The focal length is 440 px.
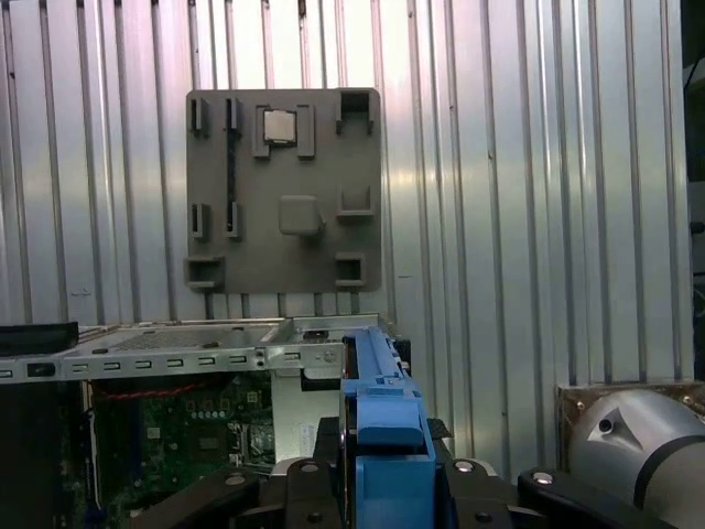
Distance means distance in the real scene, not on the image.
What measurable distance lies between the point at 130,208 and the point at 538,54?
0.479 metres

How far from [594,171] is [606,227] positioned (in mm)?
64

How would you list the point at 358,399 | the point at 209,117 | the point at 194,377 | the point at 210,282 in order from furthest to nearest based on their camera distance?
the point at 209,117
the point at 210,282
the point at 194,377
the point at 358,399

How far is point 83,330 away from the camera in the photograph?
445 millimetres

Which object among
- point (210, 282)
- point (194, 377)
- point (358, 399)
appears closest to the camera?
point (358, 399)

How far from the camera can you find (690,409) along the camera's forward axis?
0.448m

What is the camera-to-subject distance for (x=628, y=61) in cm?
47.8

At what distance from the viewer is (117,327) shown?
44.3 centimetres

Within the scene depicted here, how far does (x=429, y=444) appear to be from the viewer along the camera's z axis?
12.7 centimetres

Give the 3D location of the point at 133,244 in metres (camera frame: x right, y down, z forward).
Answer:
(-0.237, -0.029, 0.474)

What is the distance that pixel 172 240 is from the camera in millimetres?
474

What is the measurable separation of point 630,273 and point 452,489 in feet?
1.563

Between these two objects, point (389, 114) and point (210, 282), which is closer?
point (210, 282)

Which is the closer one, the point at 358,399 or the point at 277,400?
the point at 358,399

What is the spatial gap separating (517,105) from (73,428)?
590 mm

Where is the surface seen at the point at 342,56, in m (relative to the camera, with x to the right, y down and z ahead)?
(-0.010, -0.234, 0.473)

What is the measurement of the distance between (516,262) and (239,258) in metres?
0.301

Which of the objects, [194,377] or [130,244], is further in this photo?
[130,244]

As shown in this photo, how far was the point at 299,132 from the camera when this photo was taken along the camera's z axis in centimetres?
45.8

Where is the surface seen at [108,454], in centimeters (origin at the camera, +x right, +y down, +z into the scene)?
(-22.6, 17.1, 40.3)

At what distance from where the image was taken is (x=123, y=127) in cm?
47.2

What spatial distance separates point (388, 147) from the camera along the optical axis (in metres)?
0.476

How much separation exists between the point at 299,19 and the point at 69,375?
16.24 inches
